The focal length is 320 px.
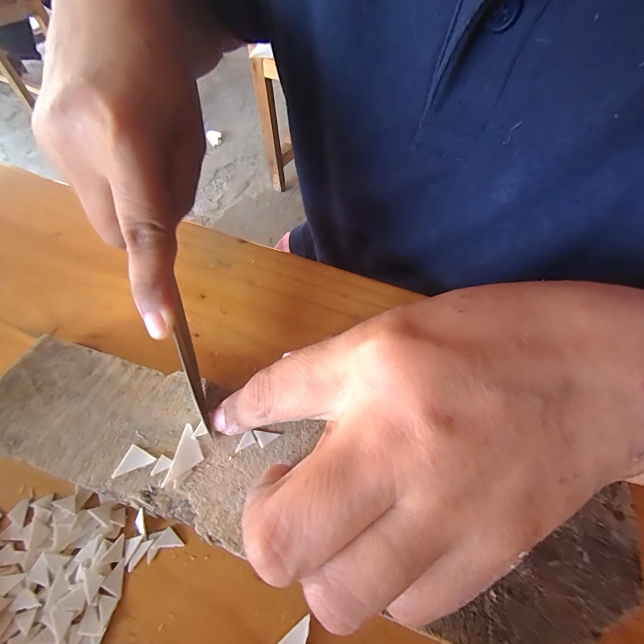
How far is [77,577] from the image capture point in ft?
0.388

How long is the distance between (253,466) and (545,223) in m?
0.173

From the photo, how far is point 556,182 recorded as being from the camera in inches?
5.62

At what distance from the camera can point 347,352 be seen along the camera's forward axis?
0.090m

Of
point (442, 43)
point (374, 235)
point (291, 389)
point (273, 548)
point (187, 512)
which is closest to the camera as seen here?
point (273, 548)

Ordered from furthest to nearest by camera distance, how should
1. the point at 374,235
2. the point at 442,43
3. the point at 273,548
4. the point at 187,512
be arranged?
1. the point at 374,235
2. the point at 442,43
3. the point at 187,512
4. the point at 273,548

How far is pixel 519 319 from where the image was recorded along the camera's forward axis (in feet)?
0.289

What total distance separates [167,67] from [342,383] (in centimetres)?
15.3

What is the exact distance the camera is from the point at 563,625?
0.102 meters

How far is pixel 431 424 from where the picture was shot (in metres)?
0.076

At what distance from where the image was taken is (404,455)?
0.247 ft

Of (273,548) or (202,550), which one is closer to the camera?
(273,548)

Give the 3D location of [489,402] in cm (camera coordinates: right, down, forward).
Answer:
(4.0, 1.9, 7.8)

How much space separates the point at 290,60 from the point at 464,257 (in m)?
0.171

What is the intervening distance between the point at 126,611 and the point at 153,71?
20.7 centimetres

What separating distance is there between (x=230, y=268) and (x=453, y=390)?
6.47 inches

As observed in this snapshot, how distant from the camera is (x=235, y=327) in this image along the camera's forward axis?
0.594 feet

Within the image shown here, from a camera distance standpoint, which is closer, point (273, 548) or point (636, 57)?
point (273, 548)

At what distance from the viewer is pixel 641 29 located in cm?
10.4

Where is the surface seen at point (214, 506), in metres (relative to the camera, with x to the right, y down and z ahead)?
(-0.040, 0.069, 0.121)

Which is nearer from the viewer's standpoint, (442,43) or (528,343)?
(528,343)

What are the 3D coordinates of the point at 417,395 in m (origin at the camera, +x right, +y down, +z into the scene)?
(0.023, 0.018, 0.078)

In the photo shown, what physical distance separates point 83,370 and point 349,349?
135mm
